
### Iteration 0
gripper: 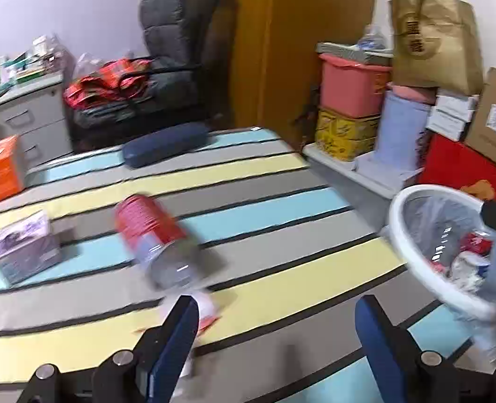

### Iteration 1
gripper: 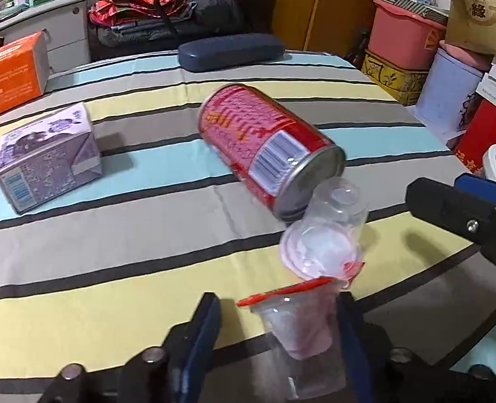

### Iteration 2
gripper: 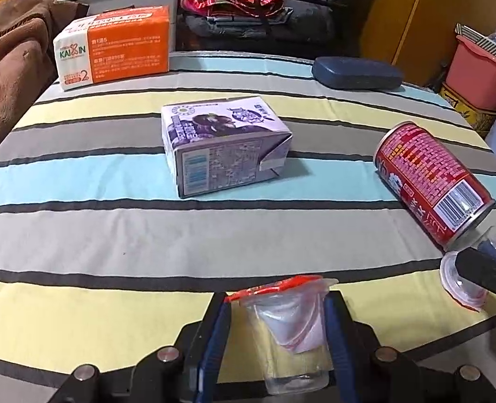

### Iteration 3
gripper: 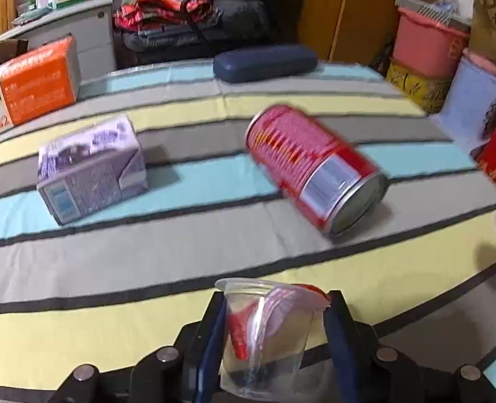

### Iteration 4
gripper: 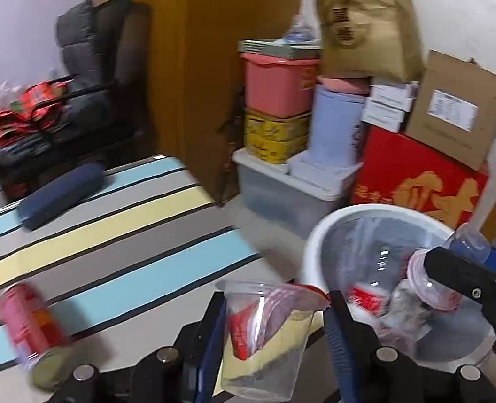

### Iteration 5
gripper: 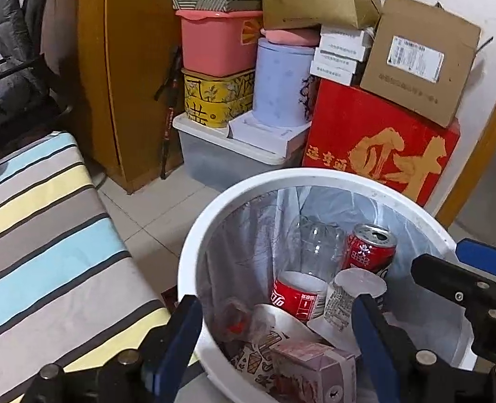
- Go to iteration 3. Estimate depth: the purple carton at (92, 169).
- Approx. 152 millimeters
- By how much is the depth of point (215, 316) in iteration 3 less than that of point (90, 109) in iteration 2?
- 143 millimeters
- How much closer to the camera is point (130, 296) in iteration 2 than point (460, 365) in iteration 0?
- 34 millimeters
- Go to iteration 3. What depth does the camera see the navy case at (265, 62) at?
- Approx. 311 millimeters
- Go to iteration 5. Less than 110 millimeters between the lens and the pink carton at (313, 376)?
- No
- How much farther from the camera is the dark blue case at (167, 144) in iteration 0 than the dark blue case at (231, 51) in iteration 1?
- 101 millimeters
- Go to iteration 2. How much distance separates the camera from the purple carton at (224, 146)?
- Approx. 152 millimeters
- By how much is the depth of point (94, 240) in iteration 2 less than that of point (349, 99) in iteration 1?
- 152 millimeters
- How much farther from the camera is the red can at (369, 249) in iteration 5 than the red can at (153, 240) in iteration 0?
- 43 millimeters
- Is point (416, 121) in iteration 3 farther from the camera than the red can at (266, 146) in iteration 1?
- Yes
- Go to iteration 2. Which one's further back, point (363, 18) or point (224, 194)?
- Point (363, 18)
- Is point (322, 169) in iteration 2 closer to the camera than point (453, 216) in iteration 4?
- Yes
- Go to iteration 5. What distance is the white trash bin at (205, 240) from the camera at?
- Approx. 207 millimeters
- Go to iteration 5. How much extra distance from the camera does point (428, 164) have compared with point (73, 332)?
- Approx. 484 millimeters
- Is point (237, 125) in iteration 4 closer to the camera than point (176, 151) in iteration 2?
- No
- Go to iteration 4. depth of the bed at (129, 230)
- Approx. 310 millimeters
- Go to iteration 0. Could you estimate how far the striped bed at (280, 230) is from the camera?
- Approx. 291 millimeters
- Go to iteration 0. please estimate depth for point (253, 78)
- Approx. 906 millimeters
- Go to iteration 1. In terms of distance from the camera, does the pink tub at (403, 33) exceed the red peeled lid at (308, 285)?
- Yes
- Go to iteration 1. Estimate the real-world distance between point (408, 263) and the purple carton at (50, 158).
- Approx. 220 millimeters
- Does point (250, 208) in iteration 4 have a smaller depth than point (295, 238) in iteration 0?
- No
